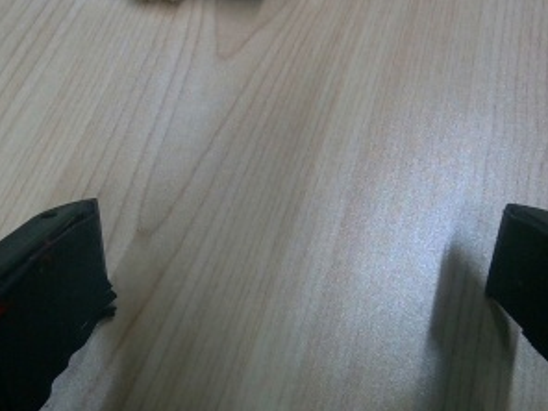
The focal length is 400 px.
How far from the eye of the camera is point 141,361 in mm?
91

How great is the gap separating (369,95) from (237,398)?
0.09 metres

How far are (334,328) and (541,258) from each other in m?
0.04

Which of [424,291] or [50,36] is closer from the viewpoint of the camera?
[424,291]

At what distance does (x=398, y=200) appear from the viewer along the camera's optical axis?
0.351 ft

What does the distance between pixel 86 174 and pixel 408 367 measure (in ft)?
0.31

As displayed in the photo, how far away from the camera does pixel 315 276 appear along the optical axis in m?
0.10

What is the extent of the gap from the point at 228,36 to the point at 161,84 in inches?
1.05

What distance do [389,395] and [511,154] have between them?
73 mm

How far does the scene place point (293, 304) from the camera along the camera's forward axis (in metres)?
0.10

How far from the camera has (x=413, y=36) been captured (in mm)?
127

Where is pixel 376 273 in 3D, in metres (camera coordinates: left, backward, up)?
(-0.025, -0.100, -0.017)

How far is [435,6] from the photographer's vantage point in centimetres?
13.2

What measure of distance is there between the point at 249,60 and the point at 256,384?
9.0 cm

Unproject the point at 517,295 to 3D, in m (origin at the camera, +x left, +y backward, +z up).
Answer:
(-0.049, -0.082, -0.018)

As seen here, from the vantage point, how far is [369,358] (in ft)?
0.30

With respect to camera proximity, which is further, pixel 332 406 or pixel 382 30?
pixel 382 30

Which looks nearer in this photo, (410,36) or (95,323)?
(95,323)

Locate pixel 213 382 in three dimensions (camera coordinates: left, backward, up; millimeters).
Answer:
(14, -90, -40)

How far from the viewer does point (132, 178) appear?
10.7 cm

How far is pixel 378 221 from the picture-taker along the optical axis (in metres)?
0.10
